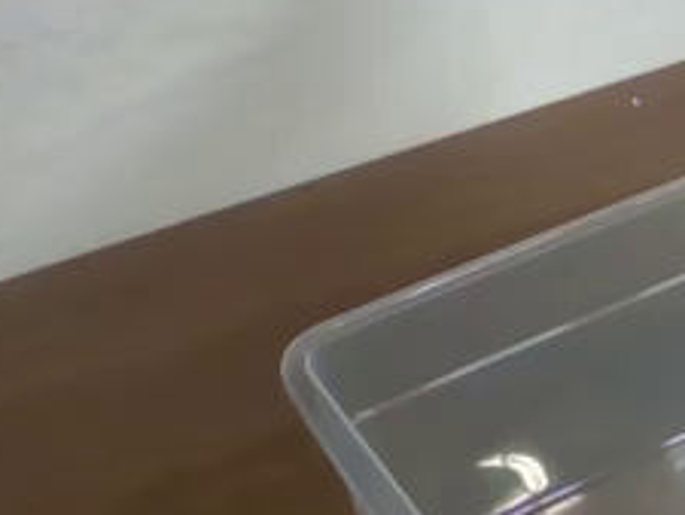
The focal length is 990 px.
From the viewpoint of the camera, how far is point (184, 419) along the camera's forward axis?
1.447 ft

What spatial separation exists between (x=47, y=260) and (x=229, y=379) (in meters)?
0.212

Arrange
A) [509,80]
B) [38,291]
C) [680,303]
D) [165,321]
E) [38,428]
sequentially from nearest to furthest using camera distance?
1. [680,303]
2. [38,428]
3. [165,321]
4. [38,291]
5. [509,80]

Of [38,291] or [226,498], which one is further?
[38,291]

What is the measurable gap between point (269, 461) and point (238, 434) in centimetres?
2.5

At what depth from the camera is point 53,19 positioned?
0.564 meters

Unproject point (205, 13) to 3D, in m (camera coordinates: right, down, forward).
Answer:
(-0.082, -0.144, 0.590)

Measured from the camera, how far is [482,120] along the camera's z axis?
26.52 inches

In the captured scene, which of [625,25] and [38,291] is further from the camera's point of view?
[625,25]

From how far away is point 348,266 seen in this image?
0.538 metres

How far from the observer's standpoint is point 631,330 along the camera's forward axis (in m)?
0.336

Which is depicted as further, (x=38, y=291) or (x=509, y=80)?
(x=509, y=80)

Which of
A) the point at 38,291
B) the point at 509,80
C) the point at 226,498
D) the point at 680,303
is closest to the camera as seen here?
the point at 680,303

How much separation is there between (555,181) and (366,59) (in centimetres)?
14.5

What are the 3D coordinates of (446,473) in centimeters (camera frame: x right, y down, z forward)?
(3.4, 7.2, 32.8)

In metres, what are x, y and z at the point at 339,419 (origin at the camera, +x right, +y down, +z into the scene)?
(-0.001, 0.041, 0.252)

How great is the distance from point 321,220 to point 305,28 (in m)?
0.120

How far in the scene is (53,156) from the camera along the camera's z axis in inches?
23.34

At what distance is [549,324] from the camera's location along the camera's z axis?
321mm

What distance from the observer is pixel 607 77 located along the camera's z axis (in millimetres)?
691

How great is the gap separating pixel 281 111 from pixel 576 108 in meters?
0.200

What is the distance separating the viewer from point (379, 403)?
0.996 feet

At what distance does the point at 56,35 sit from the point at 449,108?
25.6 cm
